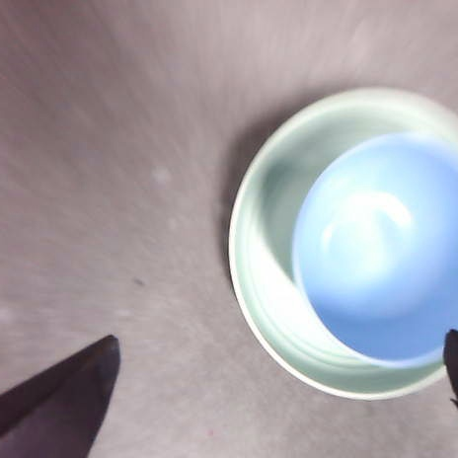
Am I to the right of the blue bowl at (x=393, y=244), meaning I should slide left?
no
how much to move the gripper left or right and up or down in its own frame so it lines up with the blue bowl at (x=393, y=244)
8 centimetres right and 4 centimetres down
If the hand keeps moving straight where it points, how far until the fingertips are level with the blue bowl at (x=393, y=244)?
19 centimetres
